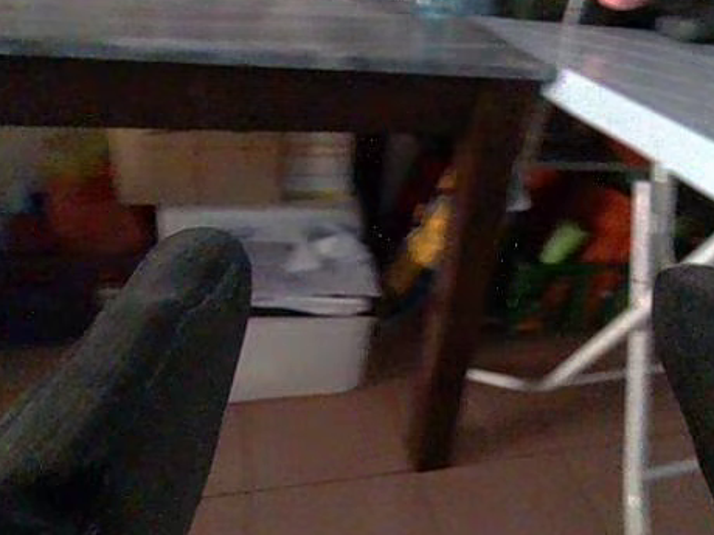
how far apart pixel (478,168) and pixel (638,278)
Give it in cm.
Approximately 32cm.

how far apart pixel (708,152) and pixel (623,324)
Give it in cm.
Approximately 42cm.

how far apart pixel (353,315) and pixel (72,358)
Give it in cm.
Approximately 98cm.

How far back from the lens is pixel (638,278)? Give it in cm.
It's roughly 87cm from the lens.

Out of pixel (623,324) and pixel (478,168), which one is the farther away?
That's pixel (623,324).

Work out which of pixel (72,358) and pixel (353,315) is closer to the camera.
Pixel (72,358) is the nearer one.

